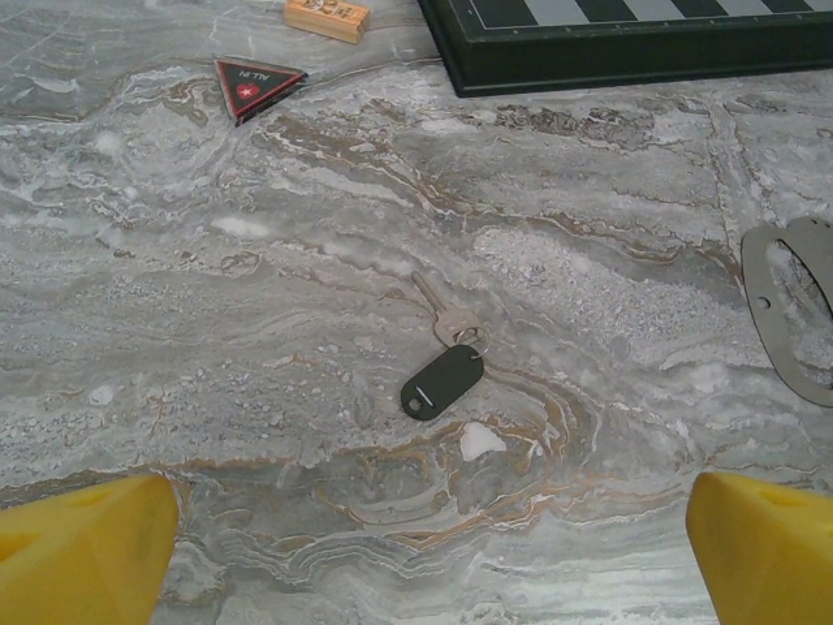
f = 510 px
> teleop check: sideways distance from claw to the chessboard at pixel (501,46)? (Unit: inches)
1.9 to the right
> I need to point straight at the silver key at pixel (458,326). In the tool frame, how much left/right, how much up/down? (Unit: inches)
0.6 to the right, then 2.1 down
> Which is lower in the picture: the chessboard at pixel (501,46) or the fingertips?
the fingertips
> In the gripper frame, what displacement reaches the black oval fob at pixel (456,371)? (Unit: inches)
0.5 to the right, then 2.6 down, then 5.9 forward
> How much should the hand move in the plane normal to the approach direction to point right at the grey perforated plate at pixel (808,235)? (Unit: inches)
9.9 to the right, then 1.0 down
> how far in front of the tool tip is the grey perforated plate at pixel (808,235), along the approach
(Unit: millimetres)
257
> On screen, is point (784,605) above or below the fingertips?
below
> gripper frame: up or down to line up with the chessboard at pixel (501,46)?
up
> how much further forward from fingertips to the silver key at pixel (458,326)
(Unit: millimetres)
176
